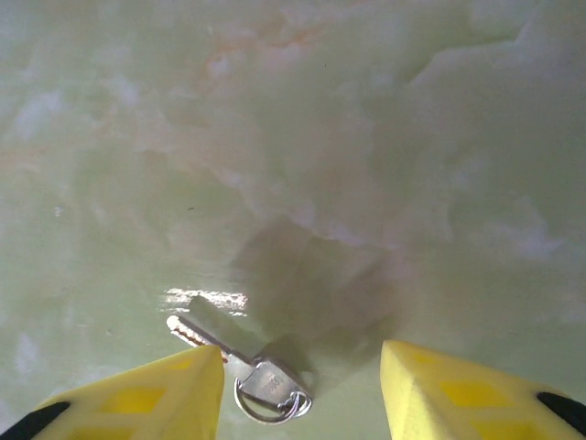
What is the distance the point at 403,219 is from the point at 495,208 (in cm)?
2.4

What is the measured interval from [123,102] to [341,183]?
7.4 centimetres

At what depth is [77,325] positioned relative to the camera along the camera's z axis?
0.13 m

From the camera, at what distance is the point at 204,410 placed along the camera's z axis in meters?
0.07

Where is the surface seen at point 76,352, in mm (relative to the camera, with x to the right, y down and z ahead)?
(-84, 50, 135)

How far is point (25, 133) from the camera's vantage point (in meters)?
0.12

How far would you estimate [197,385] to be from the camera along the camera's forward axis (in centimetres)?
7.0

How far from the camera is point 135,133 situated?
0.11m

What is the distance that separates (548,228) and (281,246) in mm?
73

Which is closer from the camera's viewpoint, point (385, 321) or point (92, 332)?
point (385, 321)

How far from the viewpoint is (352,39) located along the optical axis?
0.313ft

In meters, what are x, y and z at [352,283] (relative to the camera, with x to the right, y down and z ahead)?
(0.017, 0.019, 0.107)

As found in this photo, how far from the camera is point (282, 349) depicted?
11.6 cm

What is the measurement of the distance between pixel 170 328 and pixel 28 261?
61mm

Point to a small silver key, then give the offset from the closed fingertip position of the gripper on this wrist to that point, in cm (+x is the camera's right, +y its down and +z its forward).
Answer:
(265, 385), offset (-1.2, 1.9, 2.7)

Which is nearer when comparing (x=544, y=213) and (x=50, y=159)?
(x=544, y=213)

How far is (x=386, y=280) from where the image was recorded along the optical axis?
4.14 inches
